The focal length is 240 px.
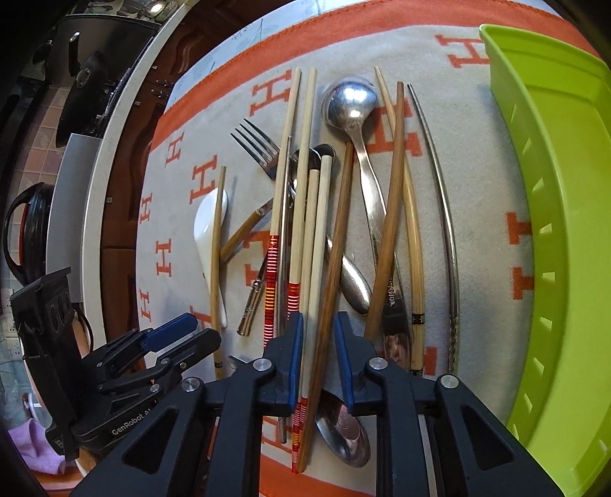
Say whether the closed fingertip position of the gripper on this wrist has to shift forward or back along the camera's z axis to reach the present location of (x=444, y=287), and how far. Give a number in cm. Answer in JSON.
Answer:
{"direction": "back", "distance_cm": 2.3}

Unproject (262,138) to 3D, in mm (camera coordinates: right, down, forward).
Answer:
(-43, -101, 166)

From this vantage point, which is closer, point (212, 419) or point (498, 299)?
point (212, 419)

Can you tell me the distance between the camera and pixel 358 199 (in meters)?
0.130

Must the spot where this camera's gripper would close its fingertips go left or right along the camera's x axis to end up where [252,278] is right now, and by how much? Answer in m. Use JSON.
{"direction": "left", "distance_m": 0.048}

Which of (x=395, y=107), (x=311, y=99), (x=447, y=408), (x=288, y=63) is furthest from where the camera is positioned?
(x=288, y=63)

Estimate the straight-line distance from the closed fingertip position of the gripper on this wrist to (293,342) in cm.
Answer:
3.6

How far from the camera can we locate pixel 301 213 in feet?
0.440

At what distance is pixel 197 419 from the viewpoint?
0.055m

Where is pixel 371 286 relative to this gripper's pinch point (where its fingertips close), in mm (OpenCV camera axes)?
(29, -24, -4)

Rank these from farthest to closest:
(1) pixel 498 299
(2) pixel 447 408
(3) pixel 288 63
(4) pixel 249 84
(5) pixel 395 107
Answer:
(4) pixel 249 84, (3) pixel 288 63, (5) pixel 395 107, (1) pixel 498 299, (2) pixel 447 408

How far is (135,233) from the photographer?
37.7 centimetres

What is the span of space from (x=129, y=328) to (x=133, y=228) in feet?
0.681

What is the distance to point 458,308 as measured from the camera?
0.100 m

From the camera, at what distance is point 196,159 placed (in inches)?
8.48

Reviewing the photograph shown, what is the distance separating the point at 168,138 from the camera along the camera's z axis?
0.874 ft

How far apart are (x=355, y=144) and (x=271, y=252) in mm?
82

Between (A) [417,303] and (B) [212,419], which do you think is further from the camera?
(A) [417,303]

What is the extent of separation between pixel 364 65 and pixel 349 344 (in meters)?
0.183

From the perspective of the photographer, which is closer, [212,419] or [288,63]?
[212,419]

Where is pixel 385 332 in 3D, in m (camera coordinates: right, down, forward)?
(0.038, 0.037, 0.119)

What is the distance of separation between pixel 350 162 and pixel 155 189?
0.295 metres

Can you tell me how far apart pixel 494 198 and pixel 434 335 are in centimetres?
7.9

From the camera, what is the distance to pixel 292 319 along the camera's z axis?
11.1 cm

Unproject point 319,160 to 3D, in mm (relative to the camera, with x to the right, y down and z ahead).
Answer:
(2, -61, 130)

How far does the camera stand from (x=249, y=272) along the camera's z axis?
169mm

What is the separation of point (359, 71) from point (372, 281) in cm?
14.9
